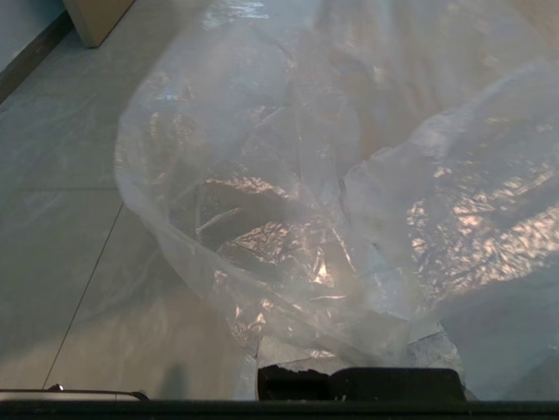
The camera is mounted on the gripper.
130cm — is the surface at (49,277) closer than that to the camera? Yes.
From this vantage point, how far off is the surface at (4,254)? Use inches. 36.6in.
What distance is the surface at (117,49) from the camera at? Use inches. 63.8in.
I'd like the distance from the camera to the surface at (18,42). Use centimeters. 148.7cm.
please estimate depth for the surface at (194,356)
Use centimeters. 73.0cm.
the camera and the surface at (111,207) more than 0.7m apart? Yes.
